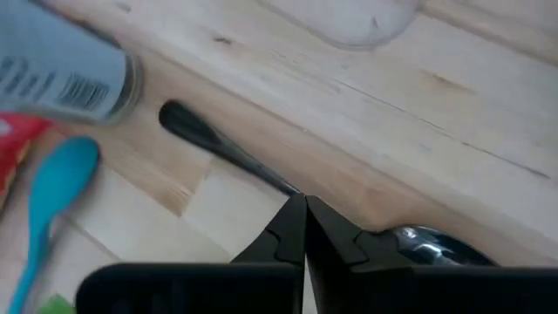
**Question:** If the image were displayed upside down on a monitor, which of the can at pixel x=60, y=74 or the dark spoon at pixel x=218, y=143 would a viewer see further down the screen?
**Answer:** The can

**Question:** On which side of the dark spoon at pixel x=218, y=143, right or left as the camera sees it, should a brace go so it doesn't tip when the gripper pushes it sideways?
**Answer:** Left

**Question:** Tallying items from right to left across the image, does the dark spoon at pixel x=218, y=143 get tallied before the can at pixel x=60, y=74?
**Answer:** Yes

**Question:** On which side of the can at pixel x=60, y=74, left or right as the camera sees it, should a brace go so it doesn't tip when the gripper pushes it sideways?
**Answer:** Left

